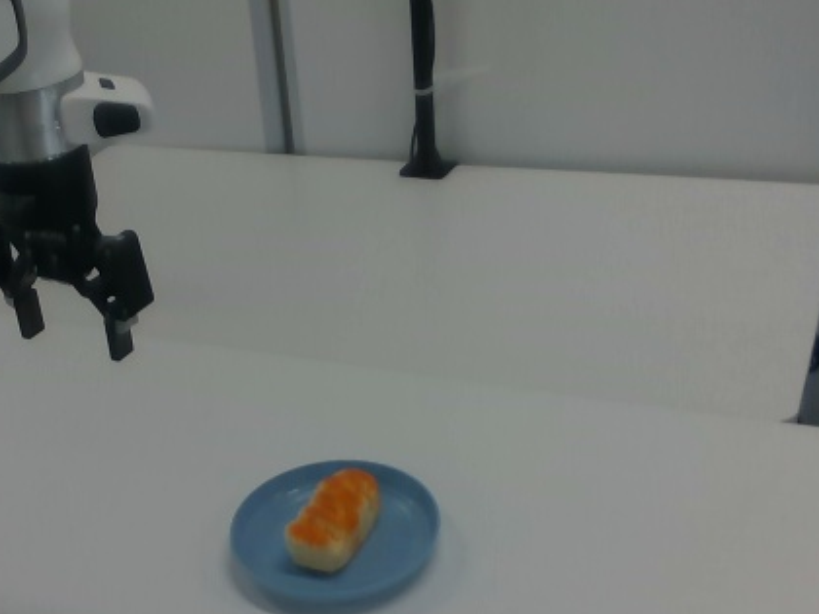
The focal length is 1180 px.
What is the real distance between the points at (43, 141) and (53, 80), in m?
0.041
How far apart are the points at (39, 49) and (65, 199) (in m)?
0.107
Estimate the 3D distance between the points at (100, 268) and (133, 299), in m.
0.045
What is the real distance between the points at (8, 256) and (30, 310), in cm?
4.6
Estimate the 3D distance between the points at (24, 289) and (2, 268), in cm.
2.6
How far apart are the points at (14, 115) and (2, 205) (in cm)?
7.6
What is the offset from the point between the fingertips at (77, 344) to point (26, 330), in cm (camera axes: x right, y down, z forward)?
-4.2, -1.2, 1.0
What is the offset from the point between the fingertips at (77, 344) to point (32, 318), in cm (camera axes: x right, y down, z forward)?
-3.8, -2.1, 1.3
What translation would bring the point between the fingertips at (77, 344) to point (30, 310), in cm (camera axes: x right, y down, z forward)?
-3.9, -2.7, 1.0
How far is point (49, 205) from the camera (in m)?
0.842
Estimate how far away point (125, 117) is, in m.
0.827
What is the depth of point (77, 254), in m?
0.874
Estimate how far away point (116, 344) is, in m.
0.906
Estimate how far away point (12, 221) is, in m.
0.853
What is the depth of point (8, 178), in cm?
83.3
